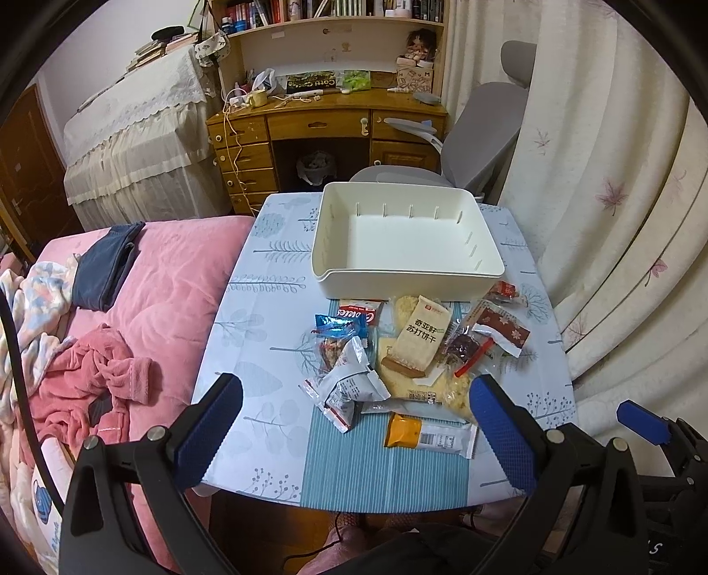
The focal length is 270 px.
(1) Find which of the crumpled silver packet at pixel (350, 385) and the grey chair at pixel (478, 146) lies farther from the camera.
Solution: The grey chair
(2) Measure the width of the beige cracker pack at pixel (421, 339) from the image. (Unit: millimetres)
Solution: About 61 mm
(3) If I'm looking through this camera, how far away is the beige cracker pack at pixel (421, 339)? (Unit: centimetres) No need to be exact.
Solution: About 38 cm
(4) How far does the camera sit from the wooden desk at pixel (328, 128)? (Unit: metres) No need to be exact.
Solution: About 1.09 m
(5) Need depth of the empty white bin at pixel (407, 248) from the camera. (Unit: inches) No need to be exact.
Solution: About 21 in
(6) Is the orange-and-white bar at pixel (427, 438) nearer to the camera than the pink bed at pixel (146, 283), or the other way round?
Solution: The orange-and-white bar
